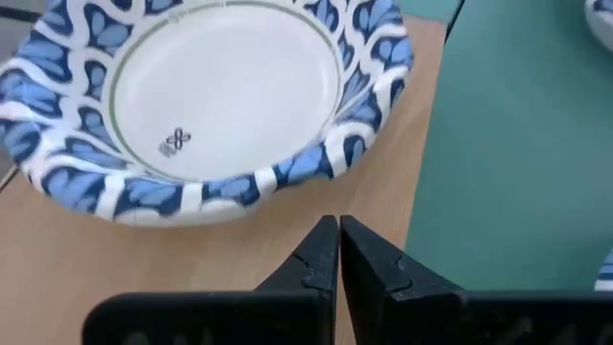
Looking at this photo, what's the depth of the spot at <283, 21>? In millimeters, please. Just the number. 195
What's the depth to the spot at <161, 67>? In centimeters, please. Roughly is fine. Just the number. 19
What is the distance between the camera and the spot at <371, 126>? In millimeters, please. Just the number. 125
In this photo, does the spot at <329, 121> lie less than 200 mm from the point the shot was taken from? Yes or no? Yes
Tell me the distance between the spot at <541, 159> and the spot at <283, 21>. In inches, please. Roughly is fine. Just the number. 8
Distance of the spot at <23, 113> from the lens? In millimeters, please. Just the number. 126
